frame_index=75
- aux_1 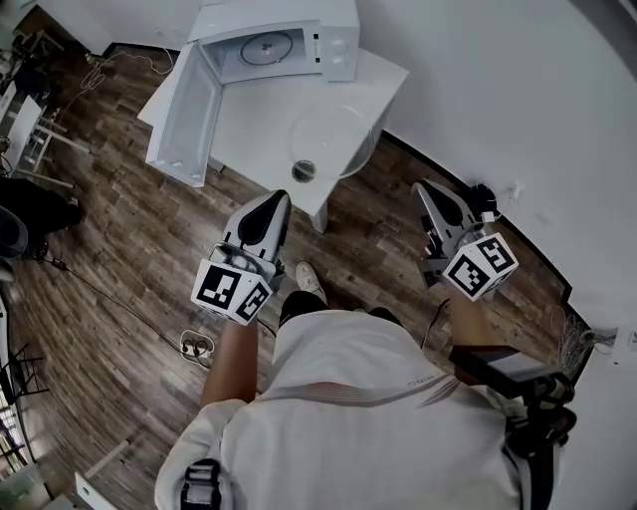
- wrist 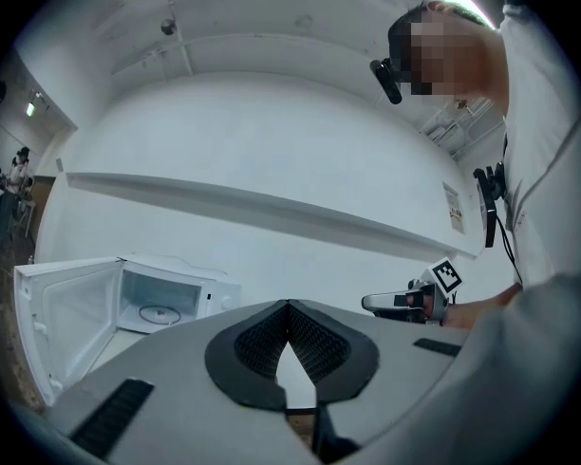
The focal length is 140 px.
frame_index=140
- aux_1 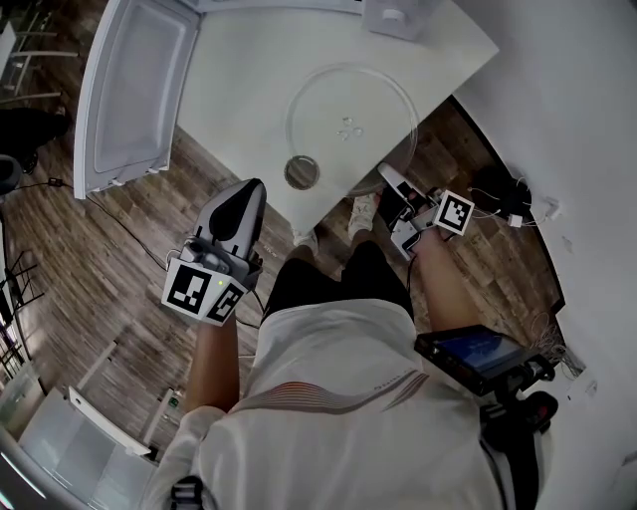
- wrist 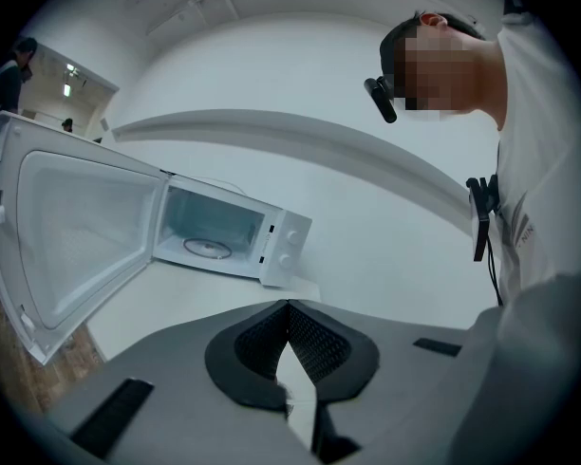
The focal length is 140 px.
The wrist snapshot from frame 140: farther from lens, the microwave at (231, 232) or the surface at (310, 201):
the surface at (310, 201)
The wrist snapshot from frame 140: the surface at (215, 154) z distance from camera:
79.1 cm
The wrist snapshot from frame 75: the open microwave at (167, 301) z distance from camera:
52.8 cm
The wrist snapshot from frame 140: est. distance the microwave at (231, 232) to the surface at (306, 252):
38.3 cm
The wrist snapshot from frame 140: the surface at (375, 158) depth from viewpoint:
66.1 cm
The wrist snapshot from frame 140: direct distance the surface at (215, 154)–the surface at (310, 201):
69.1 cm
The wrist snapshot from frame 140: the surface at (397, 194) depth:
65.7 cm
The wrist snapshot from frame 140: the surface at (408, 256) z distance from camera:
66.0 cm
